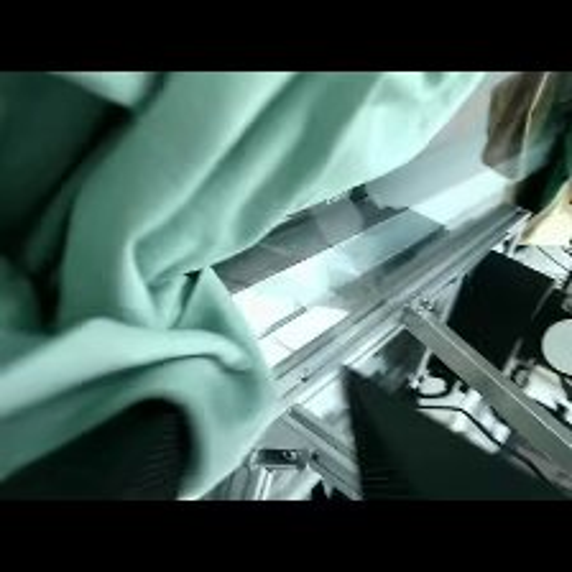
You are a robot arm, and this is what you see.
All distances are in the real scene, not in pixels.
### How far would I have to move to get from the point at [16, 111] to the point at [481, 256] in a straight line? Tell me briefly.
Best guess: 0.533 meters.

### Estimate depth: the point at [16, 111]. Tell me briefly.
Depth: 0.169 meters.

### Straight-line distance, the point at [277, 269] to the point at [307, 384]? Tell me briefly.
The distance is about 0.107 meters.

### Which is farther from the spot the photo was taken from, the point at [527, 180] or the point at [379, 182]? Tell me briefly.
It's the point at [527, 180].

### Checking: how far is the point at [481, 256] from my camera right now? Tell me briefly.
It's roughly 0.618 meters from the lens.

### Now find how far the point at [524, 310] is from the point at [527, 180]. Tell me briefly.
Close to 0.236 meters.

